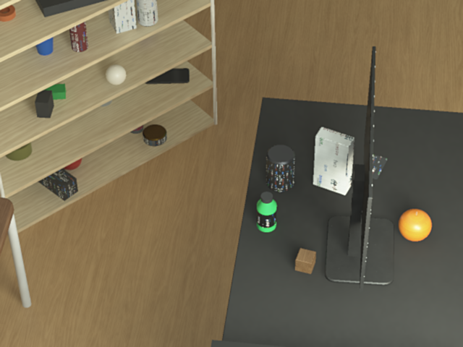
| the can seen at (x=280, y=168) depth (from camera) | 10.7 feet |
| range delta the spot at (x=108, y=280) minus the bottle seen at (x=266, y=212) | 2.8 feet |
| est. distance the monitor seen at (x=349, y=236) to the can seen at (x=280, y=168) | 0.9 feet |
| the spot at (x=244, y=301) distance from the bottle seen at (x=266, y=212) | 0.8 feet |
